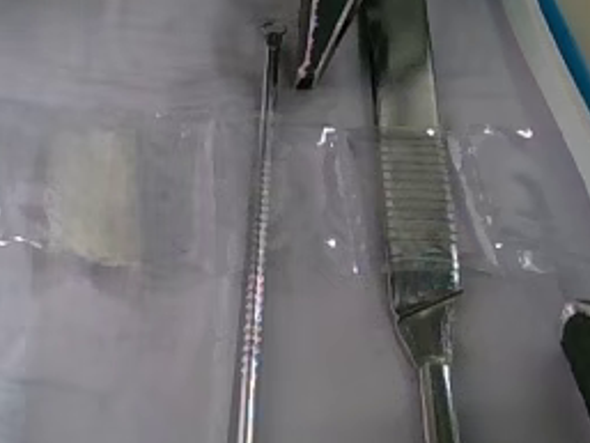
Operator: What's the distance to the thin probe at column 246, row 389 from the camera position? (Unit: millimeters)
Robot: About 105 mm.
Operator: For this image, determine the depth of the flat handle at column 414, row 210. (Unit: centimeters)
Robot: About 12.4 cm.
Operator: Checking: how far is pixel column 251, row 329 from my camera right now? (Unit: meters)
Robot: About 0.108 m.
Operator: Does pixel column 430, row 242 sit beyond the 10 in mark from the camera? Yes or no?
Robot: No.
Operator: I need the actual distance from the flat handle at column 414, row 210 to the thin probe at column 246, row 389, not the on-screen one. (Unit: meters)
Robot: About 0.036 m.
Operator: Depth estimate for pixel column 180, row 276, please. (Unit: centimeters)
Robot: About 11.4 cm.
